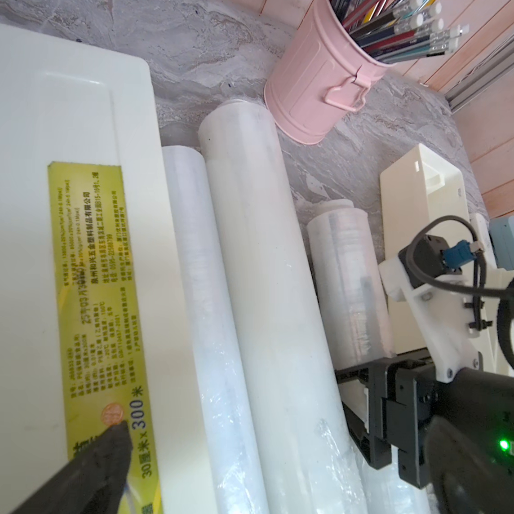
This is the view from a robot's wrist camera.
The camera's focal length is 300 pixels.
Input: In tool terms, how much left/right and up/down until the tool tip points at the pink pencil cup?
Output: Right by 4.5 cm, up by 10.7 cm
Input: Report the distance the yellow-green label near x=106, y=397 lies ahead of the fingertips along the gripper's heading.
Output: 2.4 cm
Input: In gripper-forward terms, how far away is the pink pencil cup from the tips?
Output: 26.2 cm
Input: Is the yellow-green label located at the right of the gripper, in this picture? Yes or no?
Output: No
